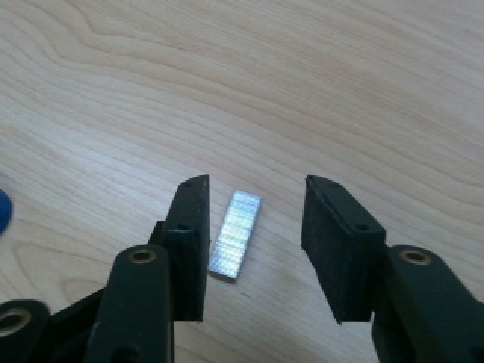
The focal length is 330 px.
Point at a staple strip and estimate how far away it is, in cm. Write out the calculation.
Position in the image: (235, 233)
Opposite edges: (221, 275), (246, 193)
Apparent size = √((246 − 221)² + (275 − 193)²) = 86 px
Physical size ≈ 3.5 cm
Depth = focal length × physical size / apparent size = 330 × 3.5 / 86 = 13.4 cm
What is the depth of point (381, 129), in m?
0.159
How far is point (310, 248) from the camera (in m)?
0.094
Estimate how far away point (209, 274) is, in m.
0.133
